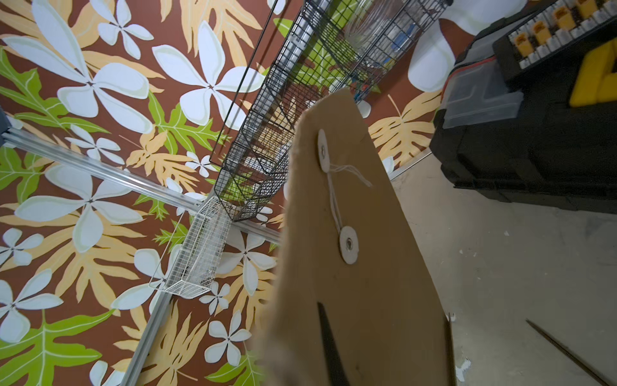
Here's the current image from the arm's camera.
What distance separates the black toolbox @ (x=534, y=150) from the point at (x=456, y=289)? 25.2 cm
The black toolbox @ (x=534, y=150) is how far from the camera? 21.3 cm
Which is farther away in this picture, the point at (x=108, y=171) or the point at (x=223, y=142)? The point at (x=108, y=171)
